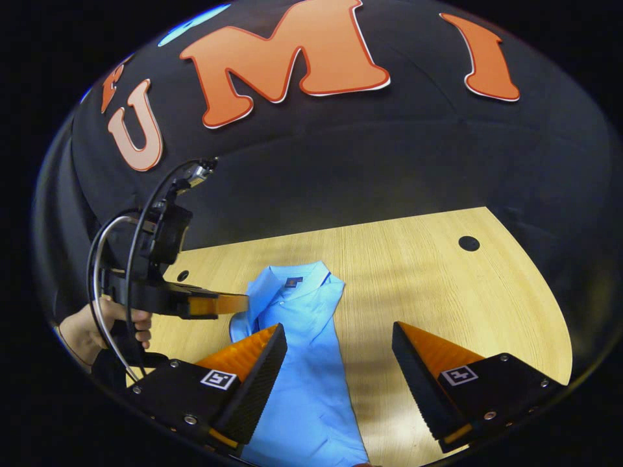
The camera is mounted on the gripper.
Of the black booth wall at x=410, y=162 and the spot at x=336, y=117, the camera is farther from the black booth wall at x=410, y=162.
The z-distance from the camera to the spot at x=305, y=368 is 265 mm.
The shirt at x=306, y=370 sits 262 mm from the camera.
